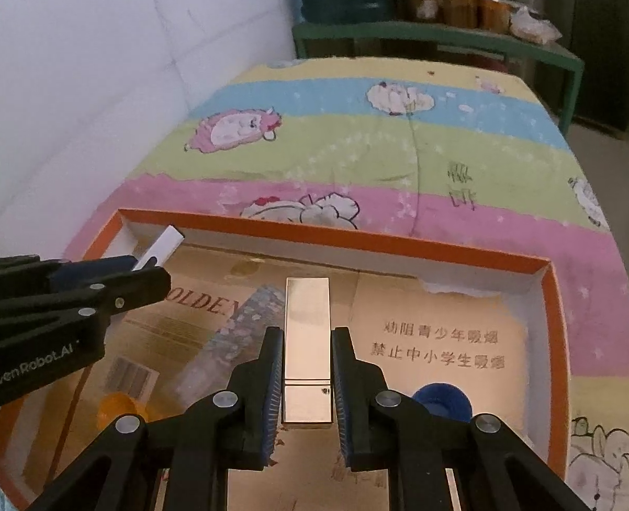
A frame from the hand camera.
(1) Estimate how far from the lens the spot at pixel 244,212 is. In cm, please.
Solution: About 23.9 cm from the camera.
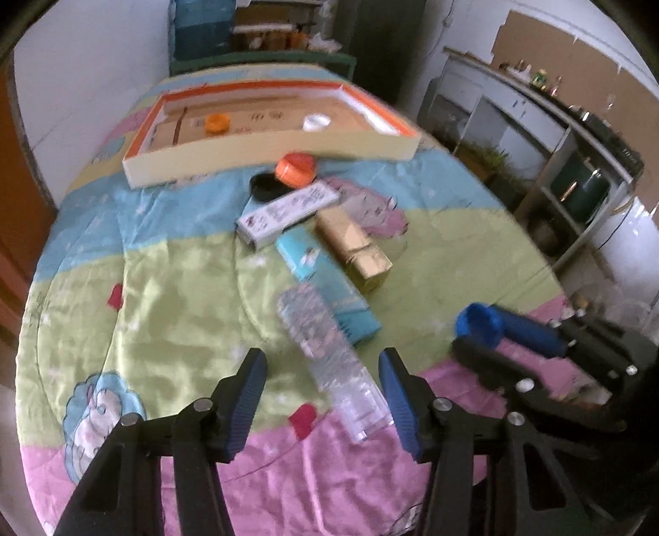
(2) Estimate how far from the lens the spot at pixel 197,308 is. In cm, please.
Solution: About 13.0 cm from the camera.
